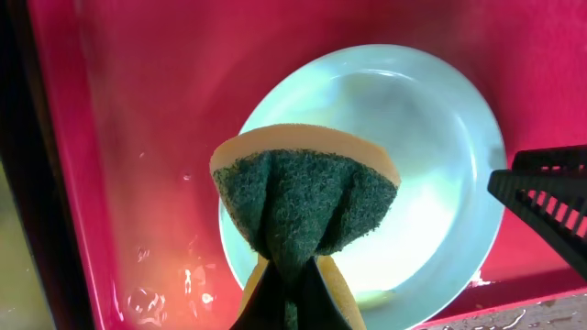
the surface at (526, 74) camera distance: 21.1 cm
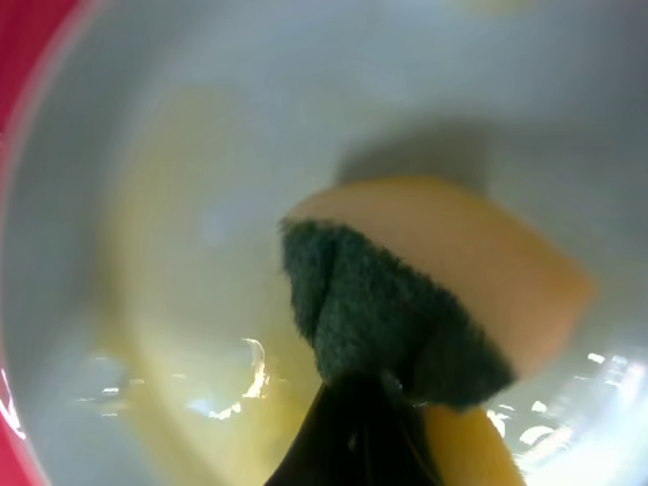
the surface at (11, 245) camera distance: 11.3 cm
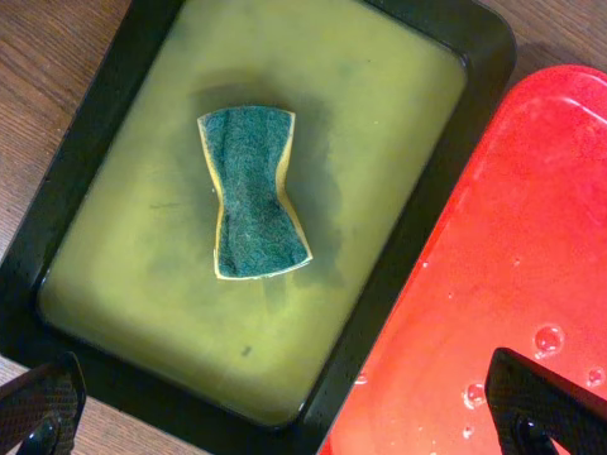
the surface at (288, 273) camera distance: 24.8 cm
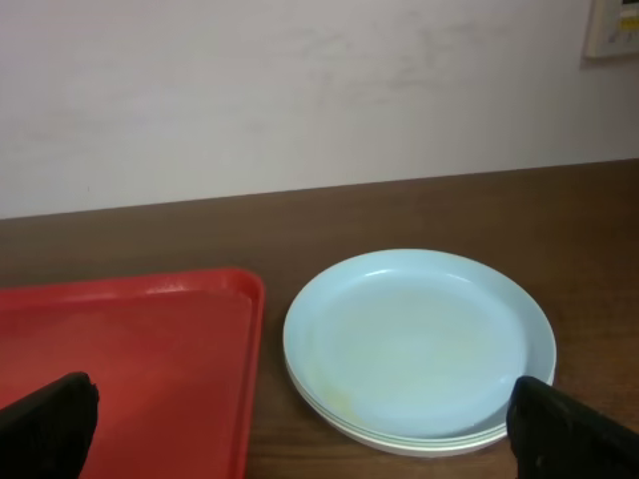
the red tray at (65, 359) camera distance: 35.4 cm
